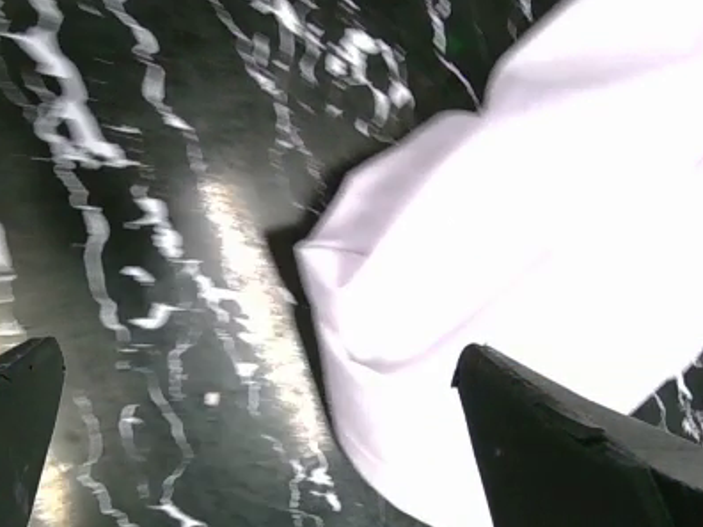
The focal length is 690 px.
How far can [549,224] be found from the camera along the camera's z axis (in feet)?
1.107

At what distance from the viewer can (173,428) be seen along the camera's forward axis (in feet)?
1.027

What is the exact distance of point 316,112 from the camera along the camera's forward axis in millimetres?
316

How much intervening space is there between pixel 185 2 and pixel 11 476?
22.7cm

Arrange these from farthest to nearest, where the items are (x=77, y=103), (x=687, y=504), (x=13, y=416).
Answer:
1. (x=77, y=103)
2. (x=13, y=416)
3. (x=687, y=504)

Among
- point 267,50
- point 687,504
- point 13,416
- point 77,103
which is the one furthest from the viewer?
point 267,50

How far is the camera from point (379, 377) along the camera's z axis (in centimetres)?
30.9

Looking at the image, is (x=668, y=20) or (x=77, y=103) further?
(x=668, y=20)

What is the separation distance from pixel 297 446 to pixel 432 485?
67mm

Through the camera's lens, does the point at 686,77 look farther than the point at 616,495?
Yes

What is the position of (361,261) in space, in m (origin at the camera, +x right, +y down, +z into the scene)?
(0.003, -0.001, 0.292)

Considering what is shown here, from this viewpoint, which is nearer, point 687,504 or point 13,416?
point 687,504

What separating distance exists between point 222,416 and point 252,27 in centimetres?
17.7

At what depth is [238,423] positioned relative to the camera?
1.066 ft

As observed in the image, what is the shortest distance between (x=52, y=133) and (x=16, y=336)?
0.087m

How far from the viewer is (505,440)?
127 millimetres

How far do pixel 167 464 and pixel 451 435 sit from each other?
13.3cm

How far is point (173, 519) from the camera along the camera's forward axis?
12.59 inches

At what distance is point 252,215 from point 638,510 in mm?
247

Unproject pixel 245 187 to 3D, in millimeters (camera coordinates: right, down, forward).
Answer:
(-48, -34, 309)

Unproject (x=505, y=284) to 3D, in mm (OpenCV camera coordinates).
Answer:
(71, 10, 336)

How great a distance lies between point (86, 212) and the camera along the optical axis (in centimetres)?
28.4

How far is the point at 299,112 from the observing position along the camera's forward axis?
313 mm
